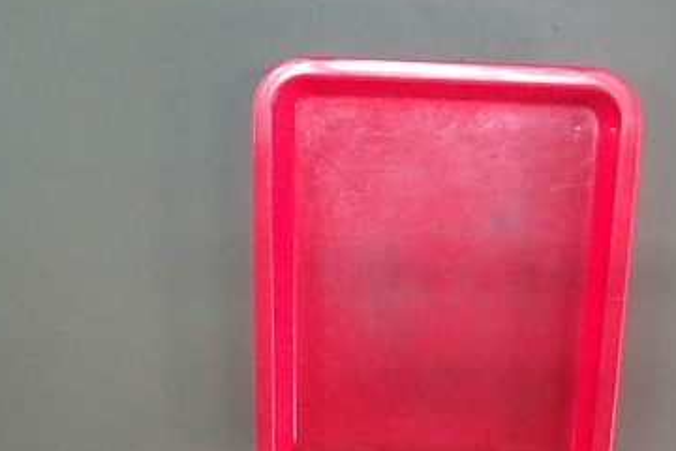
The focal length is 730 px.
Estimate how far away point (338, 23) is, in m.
0.510
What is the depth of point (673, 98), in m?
0.512
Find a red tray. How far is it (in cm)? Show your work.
Pixel: (444, 203)
Edge pixels: (255, 282), (625, 296)
Size in pixels = sqrt((625 - 255)^2 + (296 - 282)^2) = 370 px
Actual size ≈ 26.3 cm
Distance = focal length * actual size / size in pixels = 730 * 26.3 / 370 = 51.9 cm
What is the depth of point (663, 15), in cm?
50.1
